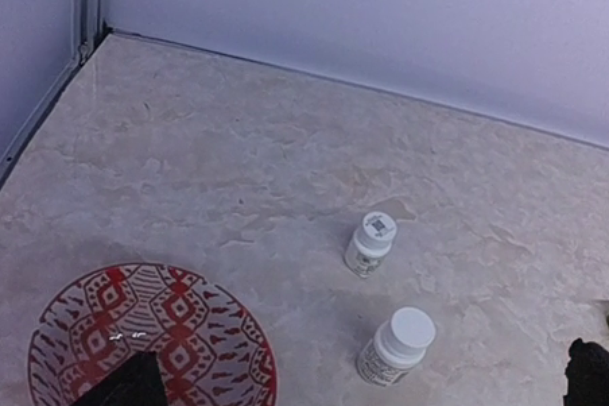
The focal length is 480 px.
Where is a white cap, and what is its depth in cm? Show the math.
Pixel: (377, 229)
Opposite edges: (361, 223), (393, 238)
Size in pixels = sqrt((393 - 361)^2 + (238 - 223)^2) = 35 px
True size ≈ 2.5 cm
Distance from the camera = focal length * true size / size in pixels = 480 * 2.5 / 35 = 34.3 cm
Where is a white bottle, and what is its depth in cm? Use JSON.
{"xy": [402, 339], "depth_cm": 26.1}
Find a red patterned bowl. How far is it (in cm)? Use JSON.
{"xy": [123, 310], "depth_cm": 22.5}
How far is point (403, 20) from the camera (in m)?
0.557
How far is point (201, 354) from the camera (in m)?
0.236
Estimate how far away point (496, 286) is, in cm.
39.0
